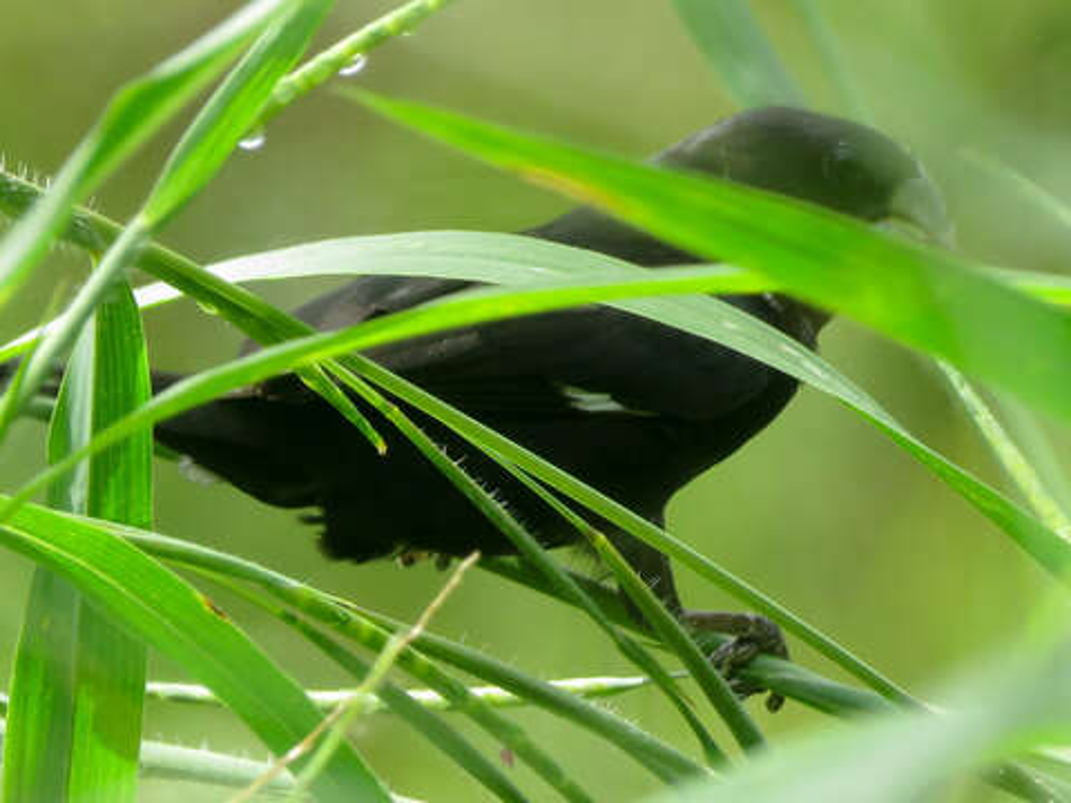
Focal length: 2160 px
The range from the camera to the black bird is 214 mm.
The range from the camera to the spot at pixel [915, 320] is 106 mm.
The range from the camera to the spot at pixel [150, 594] is 124 mm.
The range from the camera to the spot at pixel [536, 329] is 216 mm.
